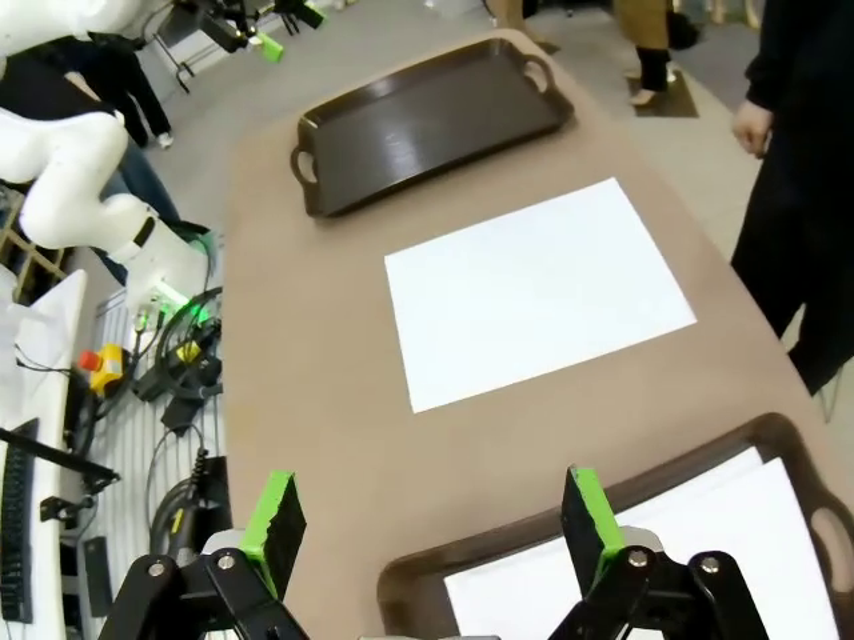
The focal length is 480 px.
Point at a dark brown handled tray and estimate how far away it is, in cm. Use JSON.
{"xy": [414, 599], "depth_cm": 38.2}
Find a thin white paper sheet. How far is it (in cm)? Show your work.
Position in the image: (553, 286)
Endpoints: (400, 337), (657, 249)
Size in the image = sqrt((657 - 400)**2 + (337 - 249)**2) = 272 px
Actual size ~ 29.7 cm
Distance = focal length * actual size / size in the image = 480 * 29.7 / 272 = 52.4 cm
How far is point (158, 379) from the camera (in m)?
0.76
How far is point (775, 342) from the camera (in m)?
0.39
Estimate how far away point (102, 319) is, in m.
0.96
